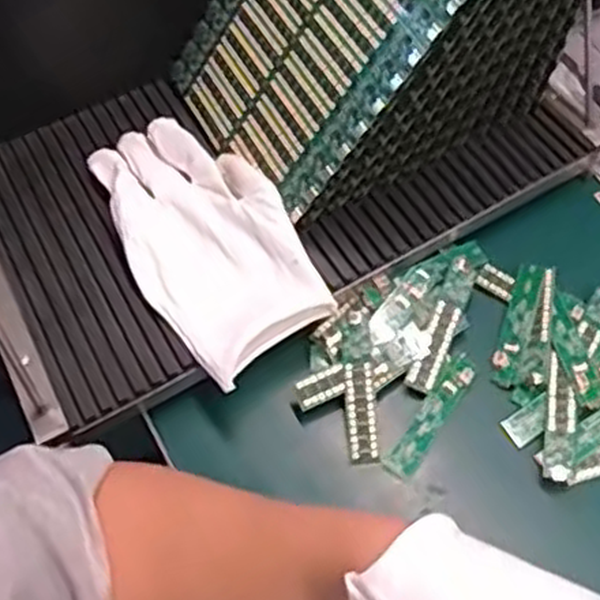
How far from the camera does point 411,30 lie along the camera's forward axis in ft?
1.40

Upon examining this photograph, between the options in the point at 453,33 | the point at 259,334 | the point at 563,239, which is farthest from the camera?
the point at 563,239

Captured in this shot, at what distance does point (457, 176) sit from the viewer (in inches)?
21.43

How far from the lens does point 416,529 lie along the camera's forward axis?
0.30m

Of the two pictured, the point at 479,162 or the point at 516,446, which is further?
the point at 479,162

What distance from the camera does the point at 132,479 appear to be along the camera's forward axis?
1.327ft

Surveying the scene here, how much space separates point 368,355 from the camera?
48.8 centimetres

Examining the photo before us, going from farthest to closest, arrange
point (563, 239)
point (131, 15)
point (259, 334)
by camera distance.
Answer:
point (563, 239), point (131, 15), point (259, 334)

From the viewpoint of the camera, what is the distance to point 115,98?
573mm

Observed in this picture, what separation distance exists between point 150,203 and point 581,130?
0.960 ft

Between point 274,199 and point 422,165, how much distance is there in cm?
10.2

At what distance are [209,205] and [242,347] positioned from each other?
0.10m

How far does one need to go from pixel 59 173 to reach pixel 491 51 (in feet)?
0.94

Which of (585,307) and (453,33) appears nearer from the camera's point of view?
(453,33)

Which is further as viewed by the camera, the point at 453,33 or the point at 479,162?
the point at 479,162

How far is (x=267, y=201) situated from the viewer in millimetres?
502

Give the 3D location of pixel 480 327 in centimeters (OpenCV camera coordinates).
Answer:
(11.3, 1.7, 51.2)

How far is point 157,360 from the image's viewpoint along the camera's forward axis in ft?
1.57

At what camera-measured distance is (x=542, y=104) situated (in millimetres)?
547

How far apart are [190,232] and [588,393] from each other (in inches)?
10.12

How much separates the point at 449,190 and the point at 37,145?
27.8 centimetres

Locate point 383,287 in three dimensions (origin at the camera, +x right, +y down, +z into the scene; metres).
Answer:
(0.053, -0.009, 0.518)

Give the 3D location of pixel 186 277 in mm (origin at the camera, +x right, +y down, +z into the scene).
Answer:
(-67, -14, 494)
